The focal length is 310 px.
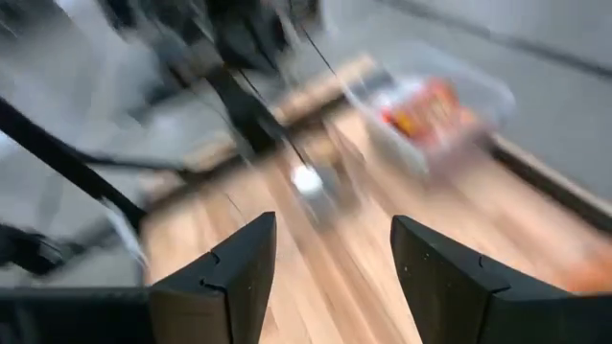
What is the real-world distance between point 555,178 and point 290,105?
0.65 metres

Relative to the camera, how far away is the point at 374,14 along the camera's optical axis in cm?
308.8

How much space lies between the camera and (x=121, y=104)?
1.17 meters

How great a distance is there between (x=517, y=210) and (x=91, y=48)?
21.316 feet

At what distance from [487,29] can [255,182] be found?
2.45m

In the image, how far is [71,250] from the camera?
795mm

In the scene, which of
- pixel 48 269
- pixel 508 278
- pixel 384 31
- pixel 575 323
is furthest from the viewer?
pixel 384 31

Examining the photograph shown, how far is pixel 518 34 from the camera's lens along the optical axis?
2185 millimetres

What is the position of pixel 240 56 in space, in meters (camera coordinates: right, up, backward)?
(-0.066, 0.117, -0.315)

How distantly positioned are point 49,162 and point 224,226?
362 mm

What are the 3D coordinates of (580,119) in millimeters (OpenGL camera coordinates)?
(1410, 271, -1583)

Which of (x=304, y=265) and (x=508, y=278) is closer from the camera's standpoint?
(x=508, y=278)

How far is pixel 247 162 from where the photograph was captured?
80.5cm

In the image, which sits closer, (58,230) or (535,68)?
(535,68)

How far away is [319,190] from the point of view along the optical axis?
0.54 m

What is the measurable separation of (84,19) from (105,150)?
4.01 metres

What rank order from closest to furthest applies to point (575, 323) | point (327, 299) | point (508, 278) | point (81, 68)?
1. point (575, 323)
2. point (508, 278)
3. point (327, 299)
4. point (81, 68)

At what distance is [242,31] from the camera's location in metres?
0.32

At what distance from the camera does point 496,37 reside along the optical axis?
2243 millimetres

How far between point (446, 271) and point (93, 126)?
402.2 centimetres

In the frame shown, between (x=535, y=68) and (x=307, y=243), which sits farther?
(x=535, y=68)

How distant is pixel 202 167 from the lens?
0.86m

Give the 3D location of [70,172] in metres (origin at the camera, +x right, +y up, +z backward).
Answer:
(-0.482, -0.002, -0.632)
